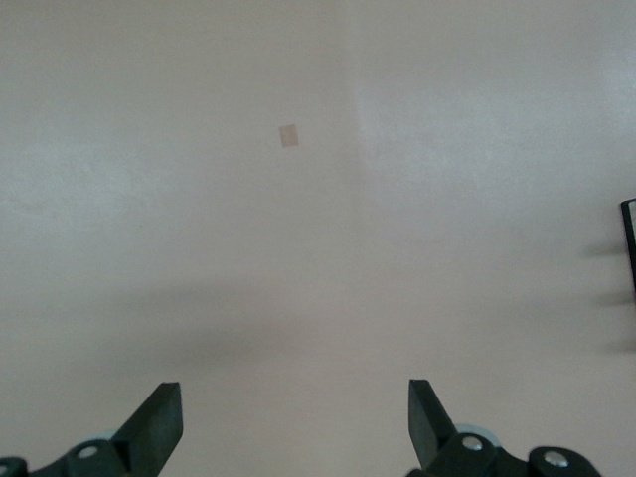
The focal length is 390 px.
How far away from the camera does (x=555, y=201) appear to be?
55.1 centimetres

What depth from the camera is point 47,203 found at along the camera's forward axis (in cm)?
55.7

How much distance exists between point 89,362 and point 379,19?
65.5 cm

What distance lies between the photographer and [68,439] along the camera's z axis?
0.588 m

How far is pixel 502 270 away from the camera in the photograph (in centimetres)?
56.0

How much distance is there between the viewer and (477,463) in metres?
0.096

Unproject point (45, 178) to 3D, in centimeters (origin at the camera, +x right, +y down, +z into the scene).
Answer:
(-40.1, -9.4, 55.4)

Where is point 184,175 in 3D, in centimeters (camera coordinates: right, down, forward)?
(-19.7, -9.7, 55.2)

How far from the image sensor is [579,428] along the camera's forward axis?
58.0 cm

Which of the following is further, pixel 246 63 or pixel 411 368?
pixel 411 368

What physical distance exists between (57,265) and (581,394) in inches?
31.78

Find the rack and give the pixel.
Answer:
(630,243)

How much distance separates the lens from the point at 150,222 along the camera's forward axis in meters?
0.558

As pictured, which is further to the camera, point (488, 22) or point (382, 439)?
point (382, 439)

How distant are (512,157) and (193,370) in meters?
0.562

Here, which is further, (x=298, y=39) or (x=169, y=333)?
(x=169, y=333)

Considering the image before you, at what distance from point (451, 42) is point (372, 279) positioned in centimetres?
35.2

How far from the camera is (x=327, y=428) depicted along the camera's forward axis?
0.583m
